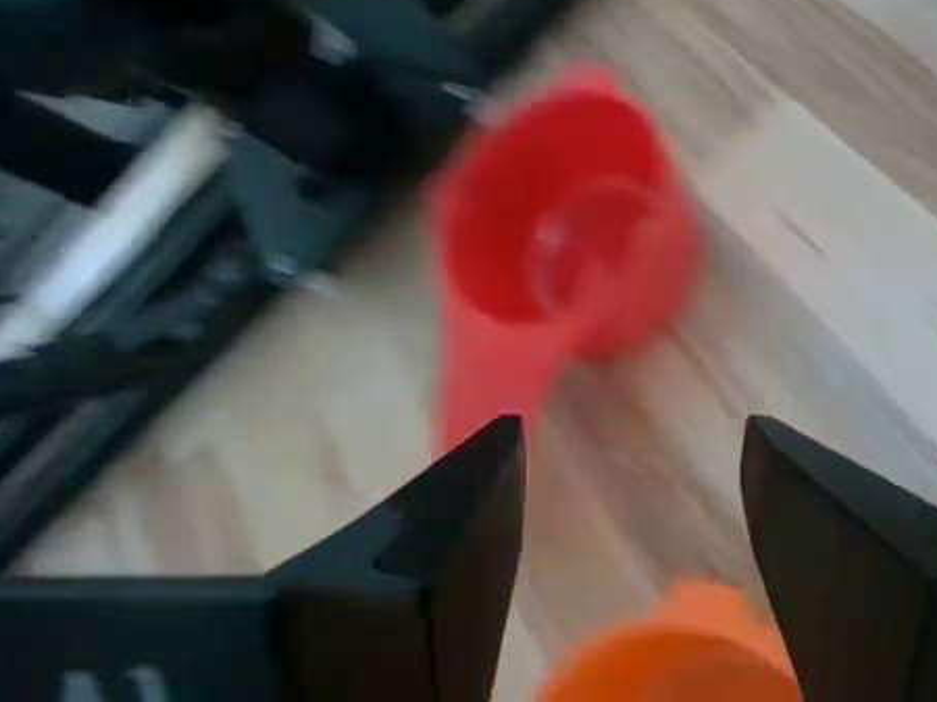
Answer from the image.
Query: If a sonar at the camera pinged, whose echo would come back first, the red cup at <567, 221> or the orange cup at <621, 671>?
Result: the orange cup
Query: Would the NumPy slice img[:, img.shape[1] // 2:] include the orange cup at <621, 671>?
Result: yes
